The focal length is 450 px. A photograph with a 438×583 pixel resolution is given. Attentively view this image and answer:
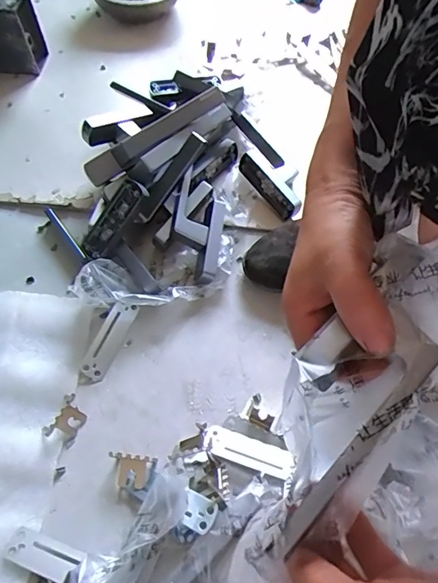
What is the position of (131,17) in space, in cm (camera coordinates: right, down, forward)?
(-14.5, -45.6, 74.9)

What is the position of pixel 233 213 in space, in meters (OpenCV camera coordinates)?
(0.018, -0.096, 0.557)

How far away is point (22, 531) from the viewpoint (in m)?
0.397

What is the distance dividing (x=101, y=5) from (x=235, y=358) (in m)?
0.657

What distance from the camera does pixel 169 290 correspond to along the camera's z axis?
503 mm

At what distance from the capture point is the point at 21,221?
58.1 cm

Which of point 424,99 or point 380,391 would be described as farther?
point 424,99

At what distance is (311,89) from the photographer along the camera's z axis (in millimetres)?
703

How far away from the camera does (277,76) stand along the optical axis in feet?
2.311

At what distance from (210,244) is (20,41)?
458 mm

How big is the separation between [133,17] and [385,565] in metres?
0.823

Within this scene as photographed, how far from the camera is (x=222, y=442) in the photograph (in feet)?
1.423

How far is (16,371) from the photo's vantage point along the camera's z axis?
462 mm

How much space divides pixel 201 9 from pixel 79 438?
75.3 centimetres

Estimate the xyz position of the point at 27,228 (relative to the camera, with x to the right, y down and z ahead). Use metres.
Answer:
(-0.245, -0.081, 0.576)

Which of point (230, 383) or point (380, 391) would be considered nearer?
point (380, 391)

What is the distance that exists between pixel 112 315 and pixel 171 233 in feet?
0.382

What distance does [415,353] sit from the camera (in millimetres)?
234

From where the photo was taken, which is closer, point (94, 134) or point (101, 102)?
point (94, 134)

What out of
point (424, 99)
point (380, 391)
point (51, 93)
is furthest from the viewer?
point (51, 93)

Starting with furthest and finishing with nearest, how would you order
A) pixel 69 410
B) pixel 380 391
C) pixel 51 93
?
1. pixel 51 93
2. pixel 69 410
3. pixel 380 391

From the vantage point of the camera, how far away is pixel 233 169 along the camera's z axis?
59.8cm

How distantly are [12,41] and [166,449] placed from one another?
631mm
